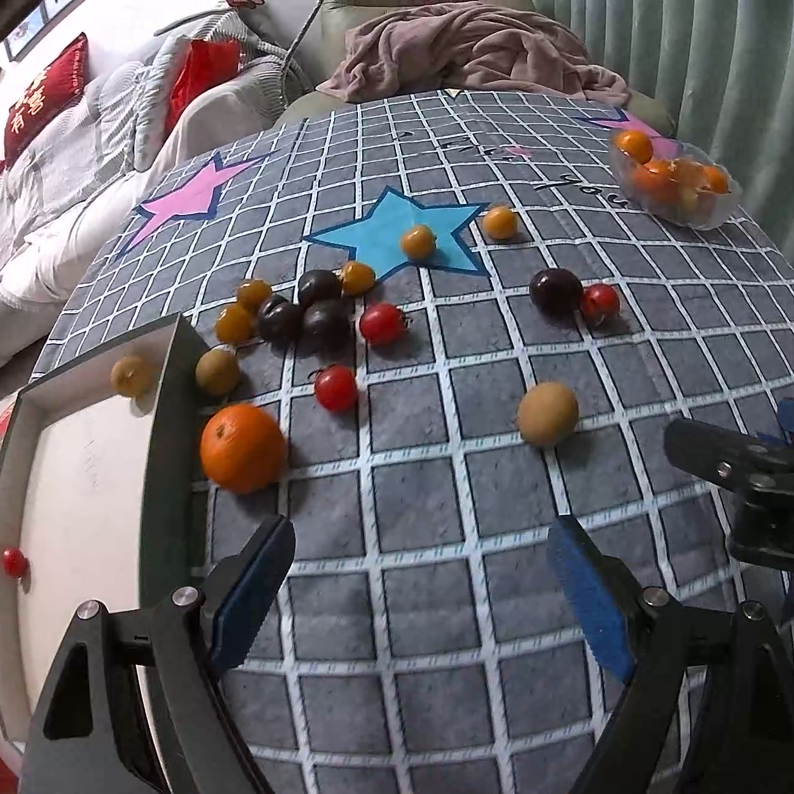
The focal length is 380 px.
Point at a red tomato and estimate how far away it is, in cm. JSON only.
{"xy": [336, 387], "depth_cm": 16.1}
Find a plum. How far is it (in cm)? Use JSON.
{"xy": [556, 291], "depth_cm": 17.3}
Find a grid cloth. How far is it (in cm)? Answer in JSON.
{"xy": [477, 611], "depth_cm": 12.6}
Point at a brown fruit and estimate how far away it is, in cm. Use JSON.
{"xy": [217, 372], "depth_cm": 17.0}
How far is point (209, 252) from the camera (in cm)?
25.6
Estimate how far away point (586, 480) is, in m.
0.145
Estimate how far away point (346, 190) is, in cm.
27.2
